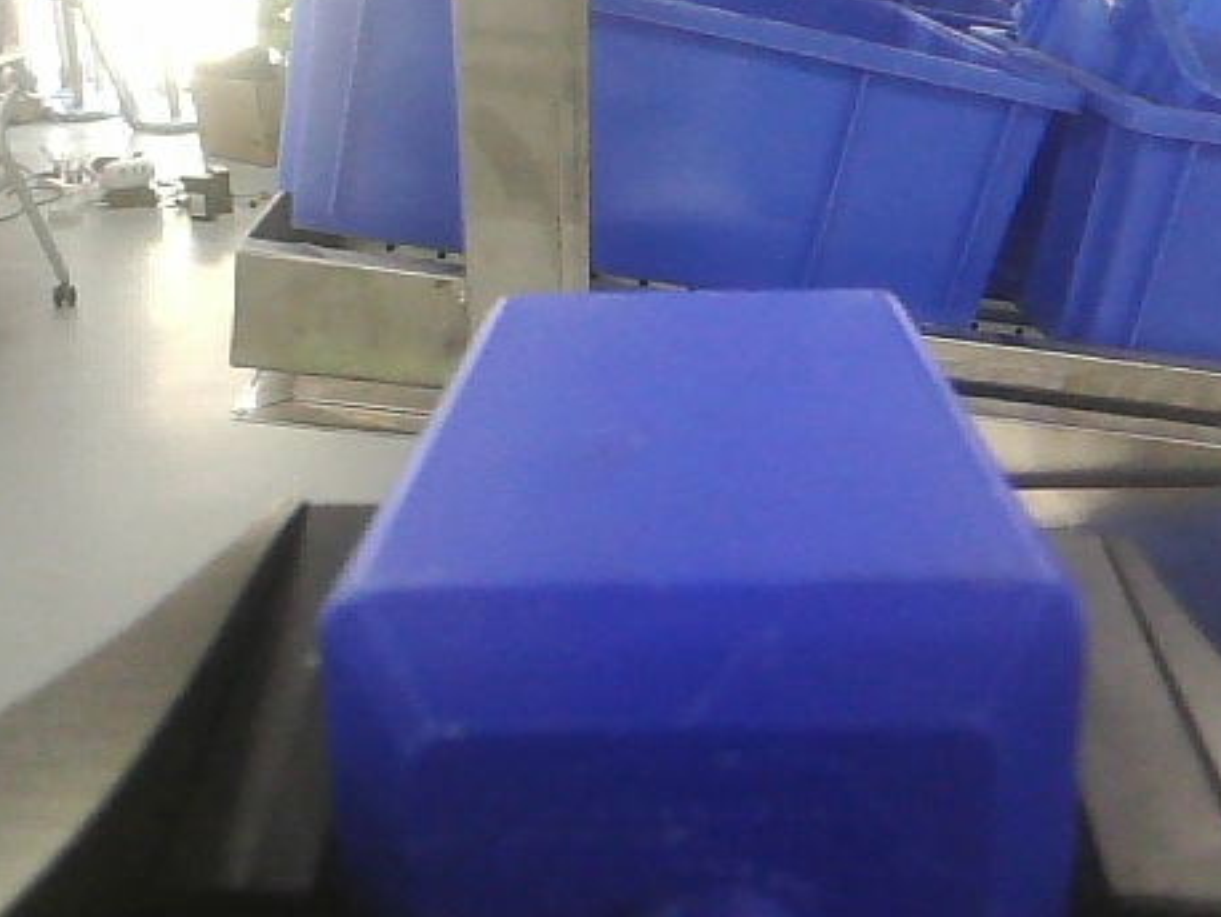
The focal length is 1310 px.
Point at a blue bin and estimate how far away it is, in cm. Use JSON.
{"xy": [702, 641], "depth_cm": 7.3}
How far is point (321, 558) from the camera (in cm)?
10.4
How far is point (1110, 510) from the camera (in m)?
0.730
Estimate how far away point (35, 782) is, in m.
0.074
